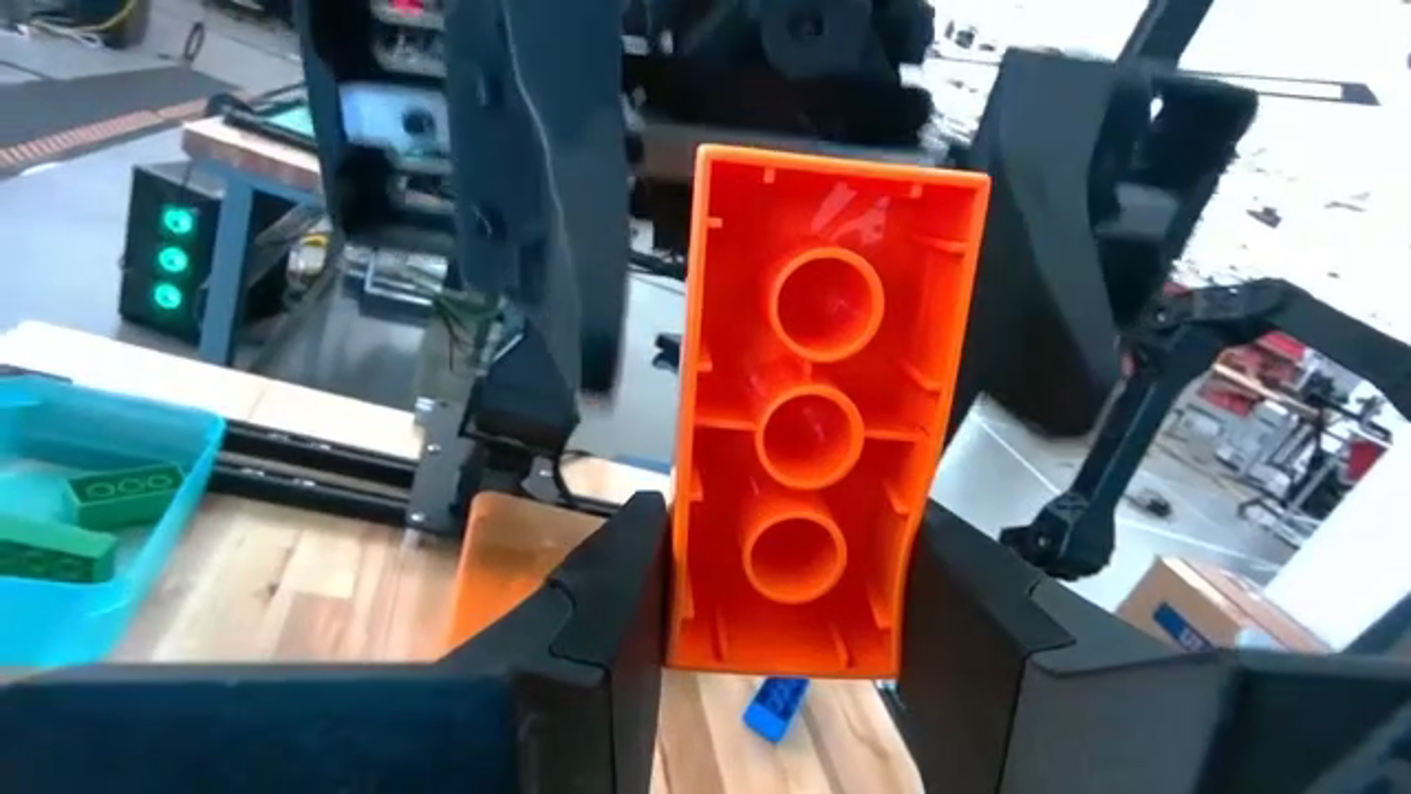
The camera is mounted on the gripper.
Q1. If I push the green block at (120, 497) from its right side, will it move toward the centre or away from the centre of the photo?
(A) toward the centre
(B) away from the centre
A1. (B)

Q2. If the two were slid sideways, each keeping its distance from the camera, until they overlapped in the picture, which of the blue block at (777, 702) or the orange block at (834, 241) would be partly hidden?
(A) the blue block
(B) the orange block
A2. (A)

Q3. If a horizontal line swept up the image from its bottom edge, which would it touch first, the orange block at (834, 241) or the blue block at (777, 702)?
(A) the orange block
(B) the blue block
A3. (B)

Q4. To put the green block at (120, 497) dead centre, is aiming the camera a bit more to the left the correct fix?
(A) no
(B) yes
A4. (B)

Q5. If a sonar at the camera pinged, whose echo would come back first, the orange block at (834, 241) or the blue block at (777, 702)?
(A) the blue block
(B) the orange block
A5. (B)

